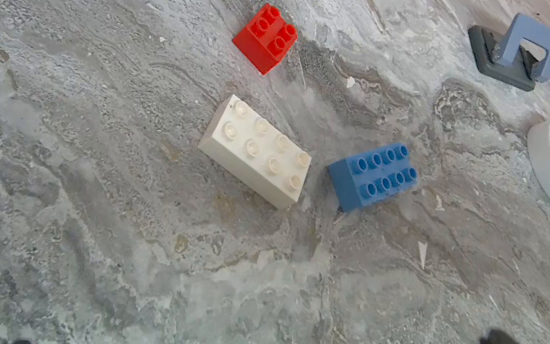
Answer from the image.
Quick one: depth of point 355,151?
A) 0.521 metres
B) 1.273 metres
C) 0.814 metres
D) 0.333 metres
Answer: D
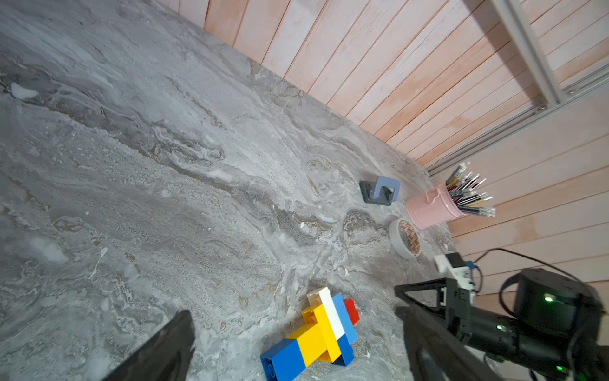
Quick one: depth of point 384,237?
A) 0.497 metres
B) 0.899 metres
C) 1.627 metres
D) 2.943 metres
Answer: A
